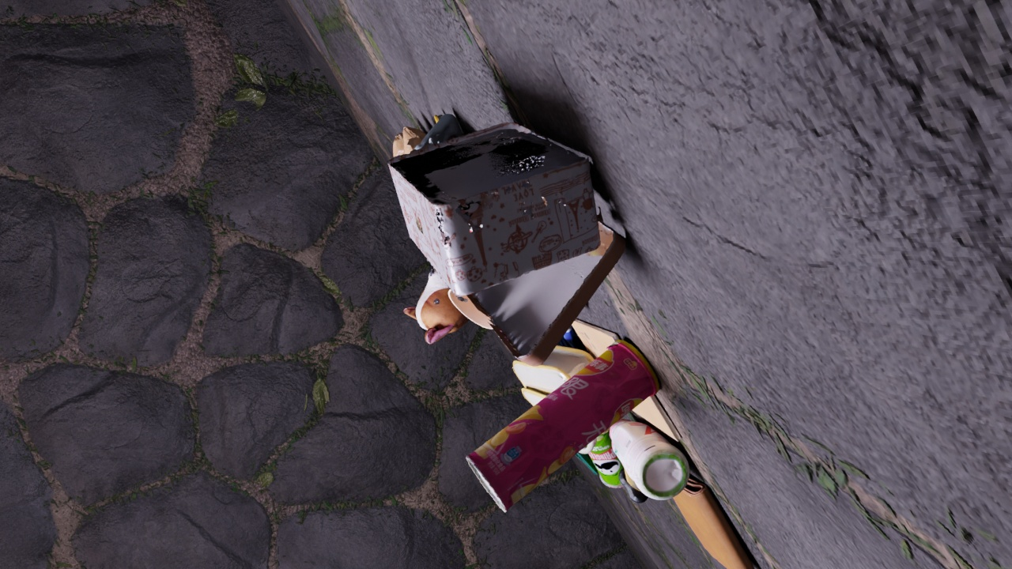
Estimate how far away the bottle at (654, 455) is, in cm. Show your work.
Opposite edges: (610, 428), (682, 490)
True span parallel to the image plane ≈ 12.5 cm
Apparent span = sqrt((682 - 610)^2 + (490 - 428)^2) = 95 px
Focal length ≈ 730 px
Distance from the camera = focal length * true span / apparent span = 730 * 12.5 / 95 = 96.1 cm
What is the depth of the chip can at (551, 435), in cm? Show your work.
Opposite edges: (482, 485), (646, 358)
True span parallel to the image plane ≈ 21.9 cm
Apparent span = sqrt((646 - 482)^2 + (485 - 358)^2) = 207 px
Distance from the camera = focal length * true span / apparent span = 730 * 21.9 / 207 = 77.2 cm
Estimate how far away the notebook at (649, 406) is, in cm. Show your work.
Opposite edges: (588, 322), (673, 439)
True span parallel to the image plane ≈ 18.4 cm
Apparent span = sqrt((673 - 588)^2 + (439 - 322)^2) = 145 px
Distance from the camera = focal length * true span / apparent span = 730 * 18.4 / 145 = 92.6 cm
